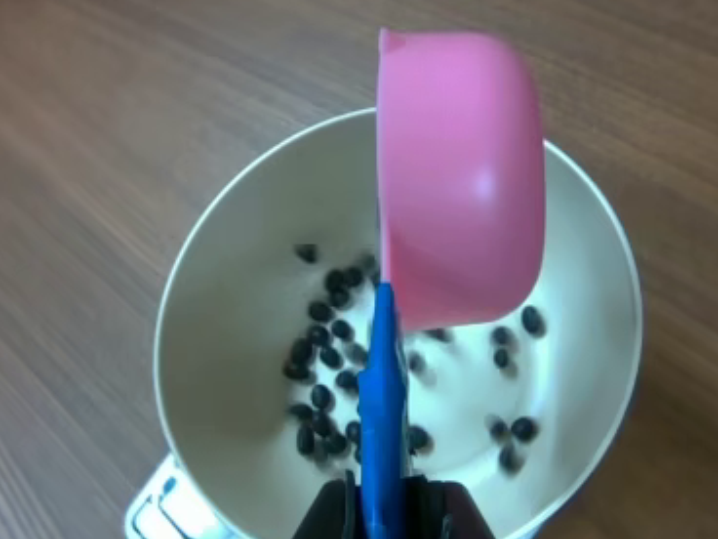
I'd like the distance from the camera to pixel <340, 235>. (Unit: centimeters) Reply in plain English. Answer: Pixel <340, 235> sits about 28.3 cm away.
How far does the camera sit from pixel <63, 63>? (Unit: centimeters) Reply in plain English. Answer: Roughly 48.4 cm from the viewpoint.
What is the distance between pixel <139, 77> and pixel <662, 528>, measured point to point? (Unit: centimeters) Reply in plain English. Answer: 41.9 cm or so.
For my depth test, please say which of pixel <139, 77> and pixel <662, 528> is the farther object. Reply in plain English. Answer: Pixel <139, 77> is farther.
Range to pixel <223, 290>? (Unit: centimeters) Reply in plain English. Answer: Around 25.8 cm.
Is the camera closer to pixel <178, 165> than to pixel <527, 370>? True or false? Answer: false
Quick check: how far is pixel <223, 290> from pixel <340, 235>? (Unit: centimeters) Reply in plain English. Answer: Somewhere around 5.8 cm.
